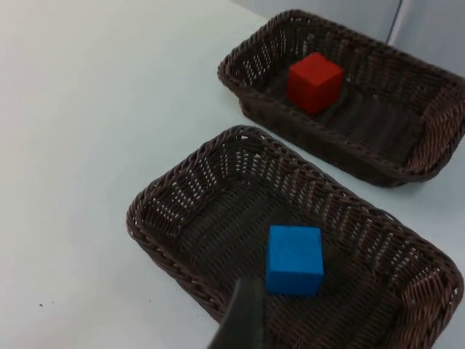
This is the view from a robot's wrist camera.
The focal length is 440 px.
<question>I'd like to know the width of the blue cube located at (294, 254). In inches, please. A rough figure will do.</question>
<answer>2 inches</answer>
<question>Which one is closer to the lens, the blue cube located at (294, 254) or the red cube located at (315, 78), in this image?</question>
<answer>The blue cube</answer>
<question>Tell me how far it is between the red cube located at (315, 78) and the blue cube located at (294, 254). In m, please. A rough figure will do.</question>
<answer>0.25 meters</answer>
